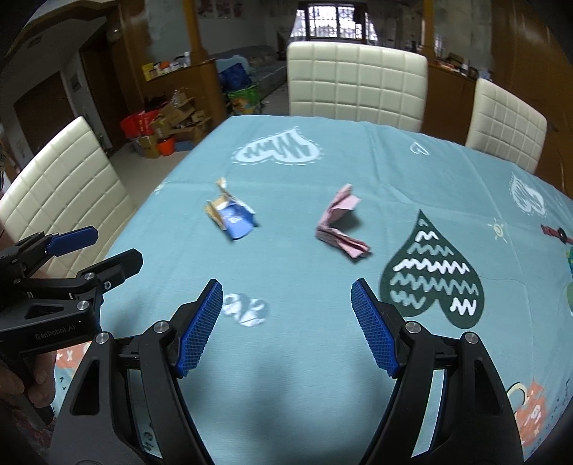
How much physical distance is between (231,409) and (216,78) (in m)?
2.396

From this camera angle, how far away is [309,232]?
0.265m

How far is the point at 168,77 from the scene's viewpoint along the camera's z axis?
165.8 centimetres

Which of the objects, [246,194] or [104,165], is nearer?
[246,194]

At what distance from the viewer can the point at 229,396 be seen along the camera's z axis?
0.500ft

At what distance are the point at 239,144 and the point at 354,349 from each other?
416 millimetres

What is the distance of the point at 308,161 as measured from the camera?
1.195 ft

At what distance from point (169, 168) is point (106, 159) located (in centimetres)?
158.4

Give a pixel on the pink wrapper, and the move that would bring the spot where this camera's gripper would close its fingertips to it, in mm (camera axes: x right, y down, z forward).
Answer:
(326, 231), offset (43, -34, 113)

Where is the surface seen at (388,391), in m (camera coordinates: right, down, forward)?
(0.092, 0.144, 0.142)

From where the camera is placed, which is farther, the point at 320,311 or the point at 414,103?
the point at 414,103

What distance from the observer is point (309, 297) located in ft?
0.700

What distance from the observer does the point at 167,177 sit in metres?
0.382

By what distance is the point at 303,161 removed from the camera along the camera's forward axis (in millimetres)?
366

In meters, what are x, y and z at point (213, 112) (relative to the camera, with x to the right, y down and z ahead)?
(-0.745, -1.202, 1.960)

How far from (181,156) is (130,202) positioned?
1.657 m

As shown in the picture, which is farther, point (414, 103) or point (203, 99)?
point (203, 99)

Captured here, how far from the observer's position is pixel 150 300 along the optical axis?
0.218 metres
